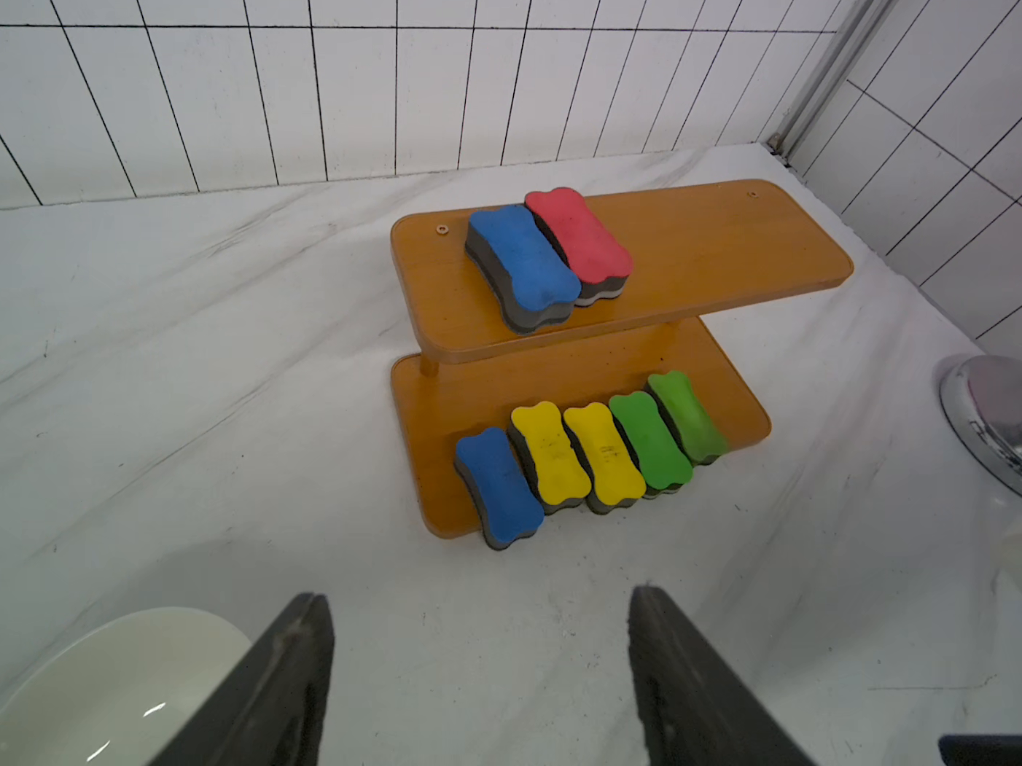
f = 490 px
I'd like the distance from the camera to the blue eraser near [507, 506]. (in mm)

Looks like 307 mm.

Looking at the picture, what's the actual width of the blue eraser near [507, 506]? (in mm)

Somewhere near 36 mm.

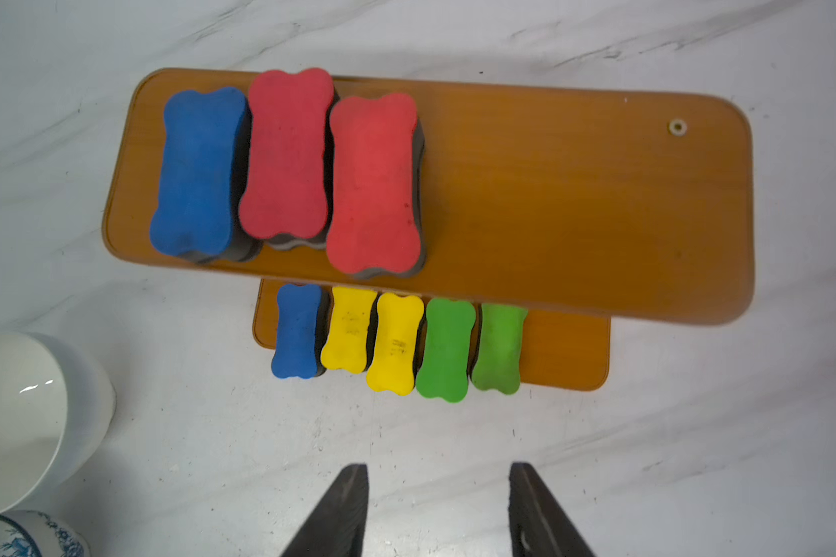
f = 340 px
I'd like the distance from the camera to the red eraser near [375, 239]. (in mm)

Looks like 134 mm.

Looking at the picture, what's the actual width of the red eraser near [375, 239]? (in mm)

Somewhere near 35 mm.

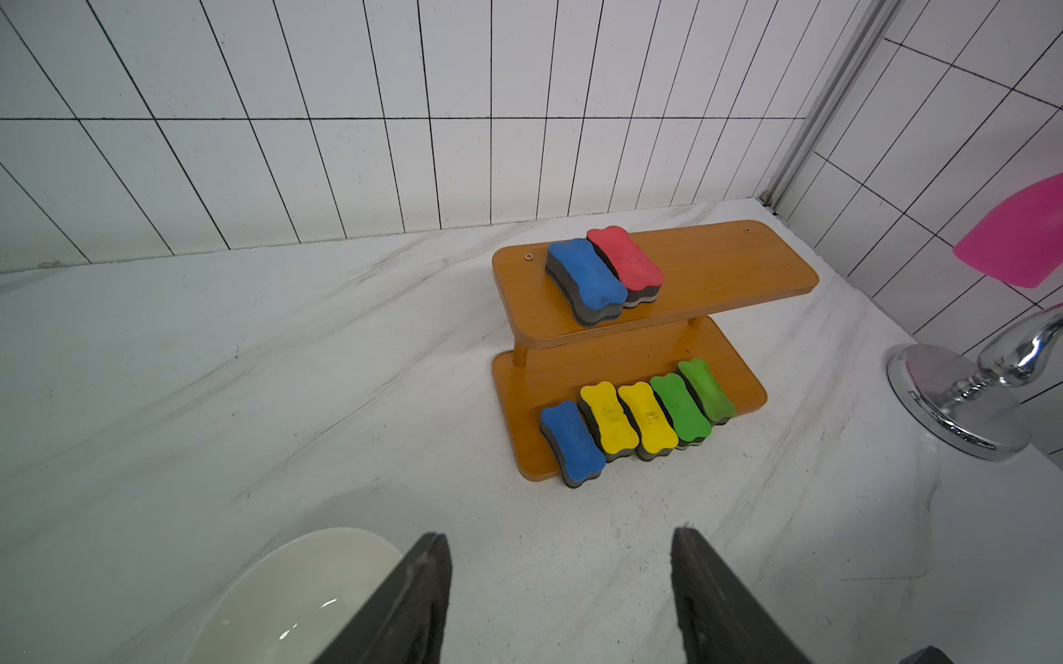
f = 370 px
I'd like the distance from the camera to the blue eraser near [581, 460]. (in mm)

Looks like 321 mm.

